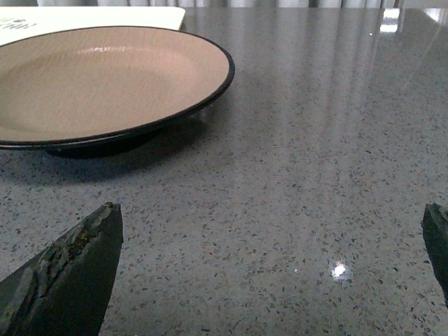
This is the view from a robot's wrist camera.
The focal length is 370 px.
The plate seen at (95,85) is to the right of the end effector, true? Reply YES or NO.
NO
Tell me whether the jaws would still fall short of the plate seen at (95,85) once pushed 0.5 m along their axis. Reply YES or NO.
NO
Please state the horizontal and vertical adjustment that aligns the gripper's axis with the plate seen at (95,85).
left: 0.135 m and down: 0.062 m
